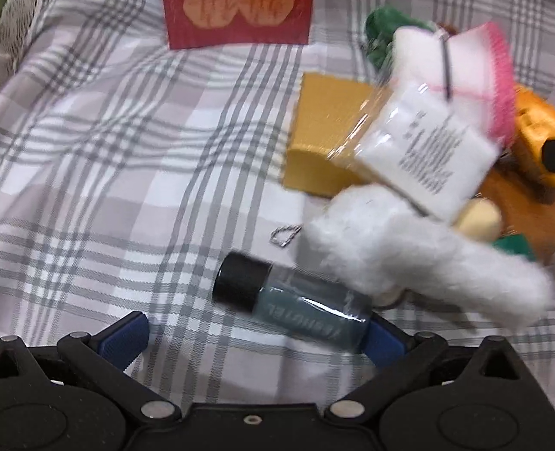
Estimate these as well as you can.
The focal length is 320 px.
The camera is separated from the small teal bottle near (294, 304) by 5.2 inches.
Seen from the camera, the plaid cloth near (79, 175) lies at a depth of 6.9 inches.
From the viewpoint, the yellow flat card near (324, 132) is farther than the white fluffy toy near (423, 256) by approximately 2.4 inches.
Measured from the camera, the red box near (238, 7) is 9.6 inches away.
The camera sees the surface at (234, 73) at a depth of 9.9 inches.
Seen from the camera, the surface at (228, 101) lies at a depth of 9.1 inches.
The range from the camera to the surface at (460, 320) is 5.9 inches.
